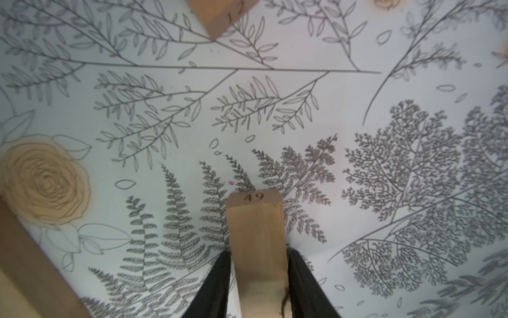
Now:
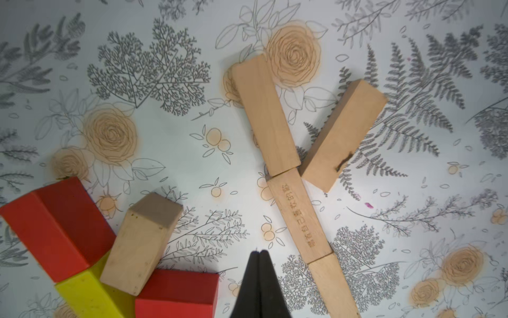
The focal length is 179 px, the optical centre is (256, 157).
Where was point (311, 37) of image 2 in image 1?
[67, 158]
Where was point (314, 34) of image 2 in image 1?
[70, 154]
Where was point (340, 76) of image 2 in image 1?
[129, 208]
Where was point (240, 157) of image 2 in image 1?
out of view
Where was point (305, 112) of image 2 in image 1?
[86, 255]
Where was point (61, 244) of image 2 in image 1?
out of view
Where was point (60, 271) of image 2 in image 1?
out of view
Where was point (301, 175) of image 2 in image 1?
out of view
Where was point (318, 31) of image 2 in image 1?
[76, 149]
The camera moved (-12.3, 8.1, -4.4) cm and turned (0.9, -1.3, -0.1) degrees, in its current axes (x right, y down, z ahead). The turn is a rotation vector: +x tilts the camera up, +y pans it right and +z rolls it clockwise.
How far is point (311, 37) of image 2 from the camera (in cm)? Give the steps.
In image 1: (67, 158)
Lens distortion: small, but non-square pixels can throw off triangulation
Depth by eye ~ 12.7 cm
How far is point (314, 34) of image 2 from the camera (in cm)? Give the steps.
In image 1: (70, 154)
Lens distortion: small, but non-square pixels can throw off triangulation
Depth by eye ~ 12.6 cm
